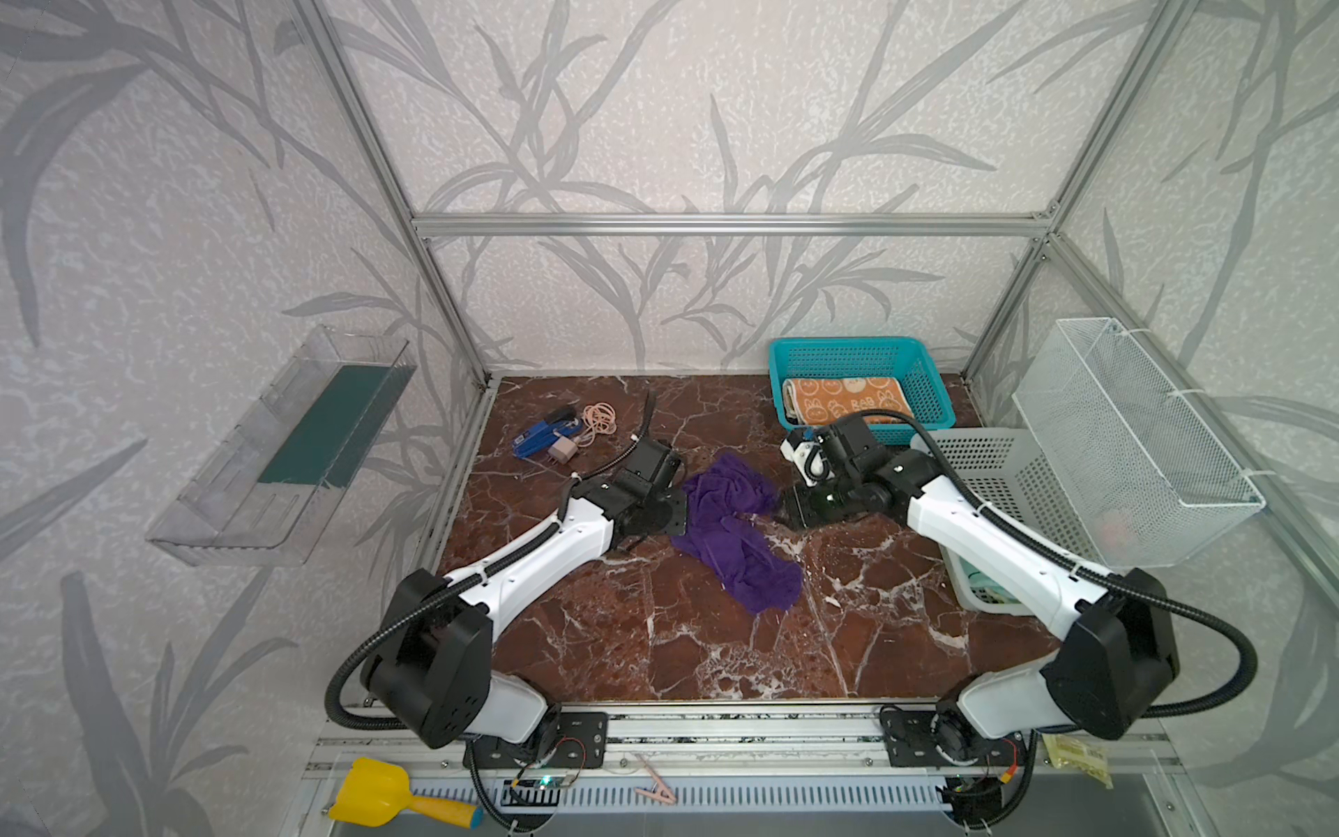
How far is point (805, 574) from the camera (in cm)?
92.8
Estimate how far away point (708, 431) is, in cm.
114.5
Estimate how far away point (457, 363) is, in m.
1.20
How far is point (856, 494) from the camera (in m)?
0.63
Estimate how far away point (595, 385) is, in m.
1.23
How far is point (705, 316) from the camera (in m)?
1.17
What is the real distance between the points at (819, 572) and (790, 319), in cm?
56.9
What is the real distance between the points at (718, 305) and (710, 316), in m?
0.03
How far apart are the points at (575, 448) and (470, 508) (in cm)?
23.4
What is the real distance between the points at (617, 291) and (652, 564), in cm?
57.9
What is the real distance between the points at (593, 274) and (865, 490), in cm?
74.7
